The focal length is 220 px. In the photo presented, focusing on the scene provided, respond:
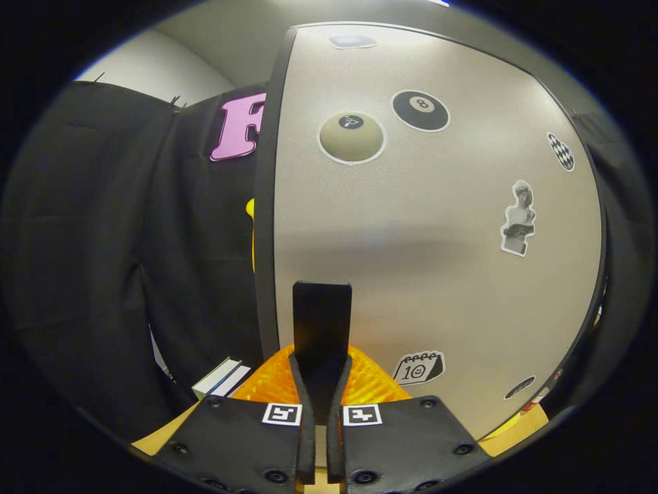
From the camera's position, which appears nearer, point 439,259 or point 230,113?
point 439,259

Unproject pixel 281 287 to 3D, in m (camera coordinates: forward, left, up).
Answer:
(0.141, 0.031, -0.030)

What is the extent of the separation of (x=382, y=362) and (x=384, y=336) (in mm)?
26

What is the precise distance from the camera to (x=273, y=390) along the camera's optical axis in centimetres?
7.8

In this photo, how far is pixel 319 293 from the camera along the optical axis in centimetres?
10.8

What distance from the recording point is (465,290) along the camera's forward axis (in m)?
0.130

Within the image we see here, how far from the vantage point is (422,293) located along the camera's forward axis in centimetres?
13.4

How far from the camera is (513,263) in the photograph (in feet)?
0.405

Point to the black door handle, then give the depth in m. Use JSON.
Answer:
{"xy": [321, 322], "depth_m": 0.108}

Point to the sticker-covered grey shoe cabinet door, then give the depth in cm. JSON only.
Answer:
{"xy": [431, 226], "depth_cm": 13.1}

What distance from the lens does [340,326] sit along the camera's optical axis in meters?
0.107

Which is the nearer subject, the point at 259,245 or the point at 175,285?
the point at 259,245

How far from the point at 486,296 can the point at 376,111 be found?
0.556 feet

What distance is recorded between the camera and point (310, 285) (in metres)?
0.109

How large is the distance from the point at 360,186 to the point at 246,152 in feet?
2.059

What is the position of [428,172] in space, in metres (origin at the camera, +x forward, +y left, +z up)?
(0.129, -0.064, 0.056)

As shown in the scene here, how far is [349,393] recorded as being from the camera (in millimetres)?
77

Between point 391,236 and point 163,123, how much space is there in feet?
3.703

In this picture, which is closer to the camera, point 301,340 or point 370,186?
point 301,340
